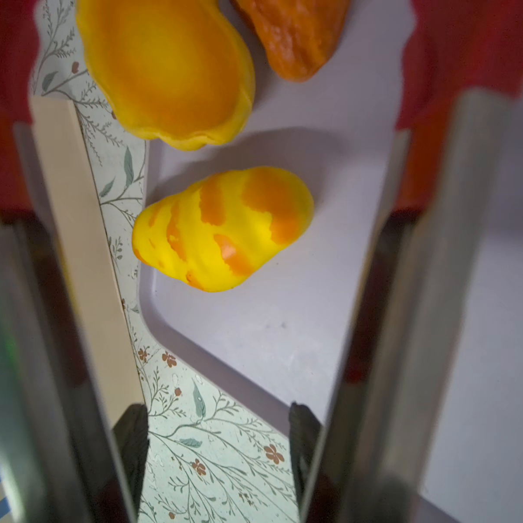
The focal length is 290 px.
<question>With the origin at the rounded orange-yellow bun and x increasing to the right in the image, is the orange-brown croissant's x coordinate negative or positive?</question>
<answer>positive</answer>
<question>If x increases rightward in the image, is the image x of the rounded orange-yellow bun minus the image x of the orange-brown croissant positive or negative?</question>
<answer>negative</answer>
<question>If this picture were rotated 90 degrees counterclockwise, which of the rounded orange-yellow bun or the striped yellow loaf would be further left?</question>
<answer>the rounded orange-yellow bun</answer>
